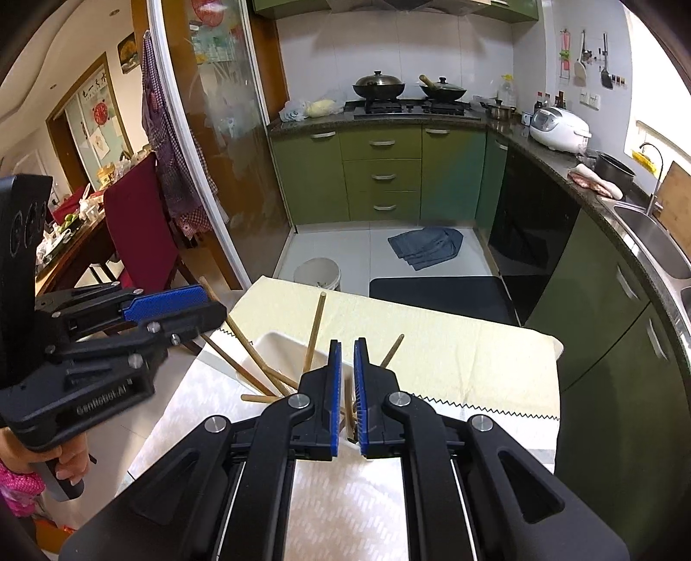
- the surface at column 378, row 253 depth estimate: 1.7 m.
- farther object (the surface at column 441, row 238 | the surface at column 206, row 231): The surface at column 441, row 238.
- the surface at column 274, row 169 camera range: 1.5 m.
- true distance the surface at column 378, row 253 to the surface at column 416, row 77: 1.3 m.
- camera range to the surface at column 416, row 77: 1.4 m.
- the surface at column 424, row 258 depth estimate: 1.6 m.
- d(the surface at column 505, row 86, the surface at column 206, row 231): 2.3 m.
